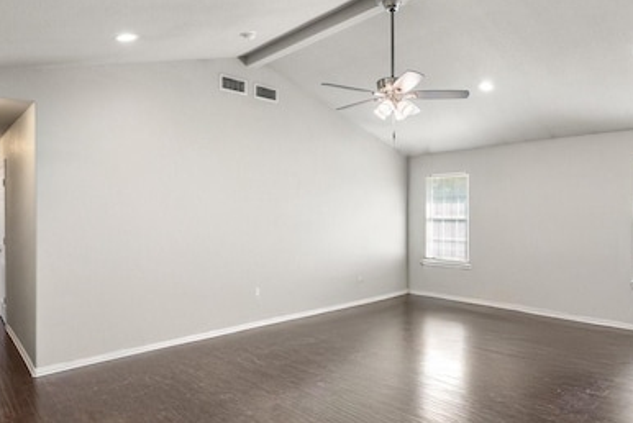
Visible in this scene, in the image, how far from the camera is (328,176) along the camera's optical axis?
6.95m

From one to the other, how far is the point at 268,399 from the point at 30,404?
184 cm

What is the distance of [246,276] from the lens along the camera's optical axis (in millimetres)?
6055

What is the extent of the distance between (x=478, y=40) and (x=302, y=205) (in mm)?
3317

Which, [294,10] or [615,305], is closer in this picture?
[294,10]

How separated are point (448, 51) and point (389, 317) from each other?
3.70m

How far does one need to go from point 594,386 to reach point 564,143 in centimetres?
358

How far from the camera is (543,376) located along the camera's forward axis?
389cm

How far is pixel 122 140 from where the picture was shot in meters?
5.15

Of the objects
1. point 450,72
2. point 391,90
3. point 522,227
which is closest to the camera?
point 391,90

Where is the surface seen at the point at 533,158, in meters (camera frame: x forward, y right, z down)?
(6.28, 3.23, -0.79)

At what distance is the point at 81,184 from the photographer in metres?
4.92

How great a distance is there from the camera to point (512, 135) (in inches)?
248

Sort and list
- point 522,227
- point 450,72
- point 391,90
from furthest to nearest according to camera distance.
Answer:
point 522,227 > point 450,72 > point 391,90

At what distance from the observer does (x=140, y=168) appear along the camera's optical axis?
17.3 feet

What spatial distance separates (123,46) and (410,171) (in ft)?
17.1

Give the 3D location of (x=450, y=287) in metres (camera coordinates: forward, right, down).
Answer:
(7.54, 2.33, 1.32)

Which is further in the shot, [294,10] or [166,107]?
[166,107]

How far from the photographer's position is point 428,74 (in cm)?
518

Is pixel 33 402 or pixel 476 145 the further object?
pixel 476 145

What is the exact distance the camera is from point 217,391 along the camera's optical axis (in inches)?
160

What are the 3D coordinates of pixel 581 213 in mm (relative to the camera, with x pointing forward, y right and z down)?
(5725, 3657, 33)

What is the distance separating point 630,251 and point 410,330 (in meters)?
3.00
